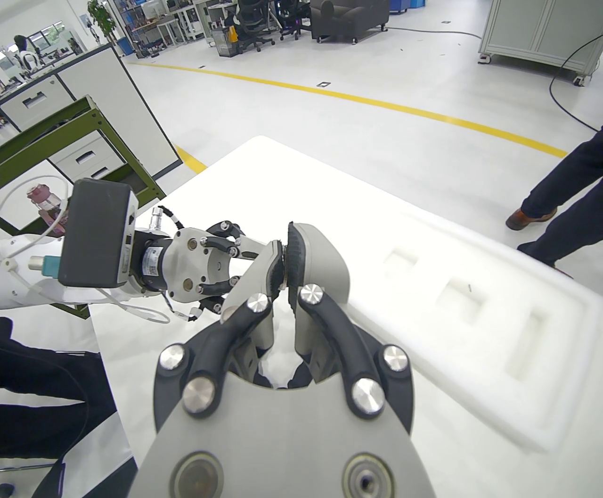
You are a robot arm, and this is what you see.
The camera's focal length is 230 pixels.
Along the camera's viewing axis, the point at <178, 379> is 0.07 m out.
A string stretched from the point at <178, 379> to the point at <424, 191> would measure 1.47 m.
The range from the camera to the point at <424, 191> is 1.25 m.
The point at <250, 148> is at a depth of 0.66 m.
The point at <143, 157> has a depth from the camera of 1.78 m.
